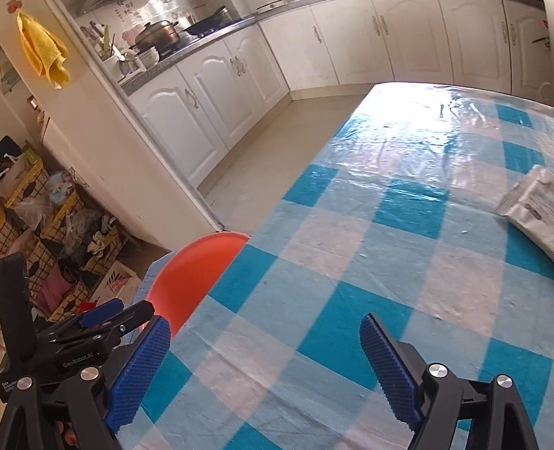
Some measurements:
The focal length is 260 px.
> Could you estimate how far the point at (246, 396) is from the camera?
The depth is 140 millimetres.
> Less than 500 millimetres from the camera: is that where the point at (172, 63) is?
No.
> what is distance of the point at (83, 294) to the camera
Depth: 1013 millimetres.
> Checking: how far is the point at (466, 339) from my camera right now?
Looks like 114 millimetres.
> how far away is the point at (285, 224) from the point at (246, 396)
I get 144 millimetres.
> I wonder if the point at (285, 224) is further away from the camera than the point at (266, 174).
No.
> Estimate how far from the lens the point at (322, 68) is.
Maybe 1610 millimetres.
